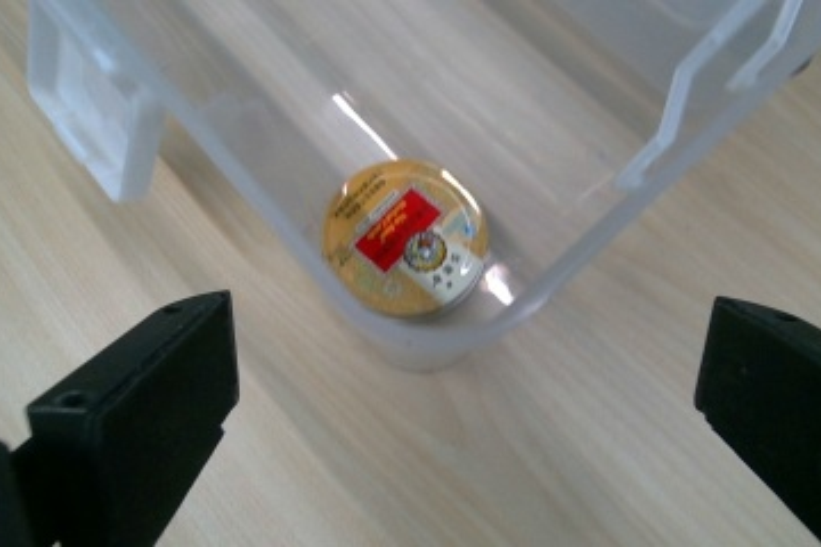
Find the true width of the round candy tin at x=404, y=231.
Approx. 7 cm
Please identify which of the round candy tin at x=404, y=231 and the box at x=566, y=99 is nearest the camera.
The round candy tin
